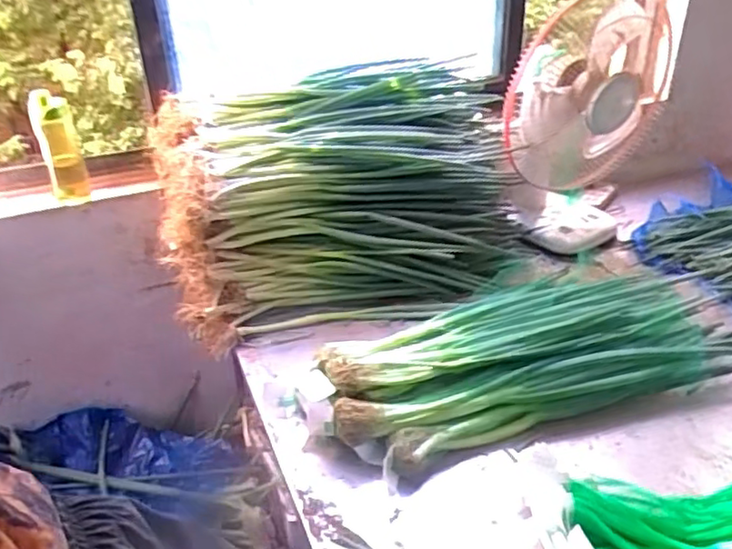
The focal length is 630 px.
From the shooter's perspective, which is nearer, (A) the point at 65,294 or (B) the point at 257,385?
(B) the point at 257,385

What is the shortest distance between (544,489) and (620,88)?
865 mm

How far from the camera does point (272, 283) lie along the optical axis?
121.6 cm

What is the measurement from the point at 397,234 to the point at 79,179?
623mm

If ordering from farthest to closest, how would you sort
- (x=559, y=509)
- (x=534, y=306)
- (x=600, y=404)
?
1. (x=534, y=306)
2. (x=600, y=404)
3. (x=559, y=509)

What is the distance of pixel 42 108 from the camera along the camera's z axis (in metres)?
1.128

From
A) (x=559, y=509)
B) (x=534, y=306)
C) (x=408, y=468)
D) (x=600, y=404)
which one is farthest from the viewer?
(x=534, y=306)

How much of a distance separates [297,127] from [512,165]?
1.499 ft

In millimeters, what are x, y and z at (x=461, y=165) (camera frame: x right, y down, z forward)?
(190, -216, 1248)

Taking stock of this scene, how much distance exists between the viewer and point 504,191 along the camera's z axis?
1.324 m

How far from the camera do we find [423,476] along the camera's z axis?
0.875 m

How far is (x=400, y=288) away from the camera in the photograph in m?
1.245

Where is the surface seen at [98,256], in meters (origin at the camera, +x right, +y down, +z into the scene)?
(-0.541, -0.036, 1.273)

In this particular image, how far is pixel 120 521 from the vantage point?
0.307 metres

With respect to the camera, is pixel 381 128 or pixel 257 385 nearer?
pixel 257 385

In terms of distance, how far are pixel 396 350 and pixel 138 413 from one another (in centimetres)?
81.8

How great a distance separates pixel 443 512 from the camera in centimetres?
83.0

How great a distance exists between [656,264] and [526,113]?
0.418 metres

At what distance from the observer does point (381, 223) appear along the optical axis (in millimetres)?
1214

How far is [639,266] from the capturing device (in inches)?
49.52

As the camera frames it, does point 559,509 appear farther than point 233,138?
No

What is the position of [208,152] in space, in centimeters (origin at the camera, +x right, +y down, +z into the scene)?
(-29.0, -22.6, 116.0)

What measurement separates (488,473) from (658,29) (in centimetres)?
122.0
